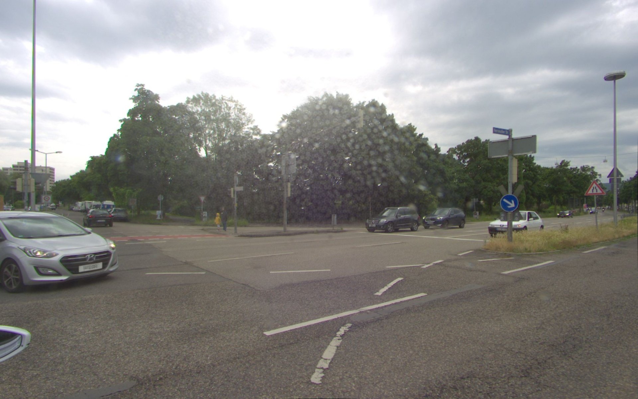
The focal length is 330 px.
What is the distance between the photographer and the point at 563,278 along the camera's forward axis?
7.07 meters

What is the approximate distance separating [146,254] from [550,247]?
13910 mm

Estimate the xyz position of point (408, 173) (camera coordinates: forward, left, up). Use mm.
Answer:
(38996, -10612, 3678)

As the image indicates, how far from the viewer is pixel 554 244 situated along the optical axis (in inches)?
467

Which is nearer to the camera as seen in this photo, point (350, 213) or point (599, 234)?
point (599, 234)

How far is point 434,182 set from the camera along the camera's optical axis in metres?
40.5

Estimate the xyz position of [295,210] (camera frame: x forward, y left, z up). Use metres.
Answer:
(37.44, 2.72, -0.58)

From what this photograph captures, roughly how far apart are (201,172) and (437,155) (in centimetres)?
2976

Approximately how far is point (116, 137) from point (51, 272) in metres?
36.3

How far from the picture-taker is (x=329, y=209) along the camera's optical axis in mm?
38810

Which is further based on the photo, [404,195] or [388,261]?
[404,195]

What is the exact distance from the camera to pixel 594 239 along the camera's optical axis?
549 inches

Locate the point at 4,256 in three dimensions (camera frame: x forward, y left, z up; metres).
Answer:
(6.04, 5.84, -0.90)

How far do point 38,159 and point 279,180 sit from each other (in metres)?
19.9

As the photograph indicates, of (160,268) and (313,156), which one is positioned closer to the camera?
(160,268)

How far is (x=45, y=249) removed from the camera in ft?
19.6

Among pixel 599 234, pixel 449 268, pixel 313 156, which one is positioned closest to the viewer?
pixel 449 268

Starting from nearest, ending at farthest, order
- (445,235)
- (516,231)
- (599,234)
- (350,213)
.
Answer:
1. (516,231)
2. (599,234)
3. (445,235)
4. (350,213)

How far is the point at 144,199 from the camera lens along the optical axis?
154ft

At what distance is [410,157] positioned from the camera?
1577 inches

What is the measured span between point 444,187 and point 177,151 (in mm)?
31760

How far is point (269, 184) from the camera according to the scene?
121 ft

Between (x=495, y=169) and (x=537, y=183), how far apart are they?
2879cm
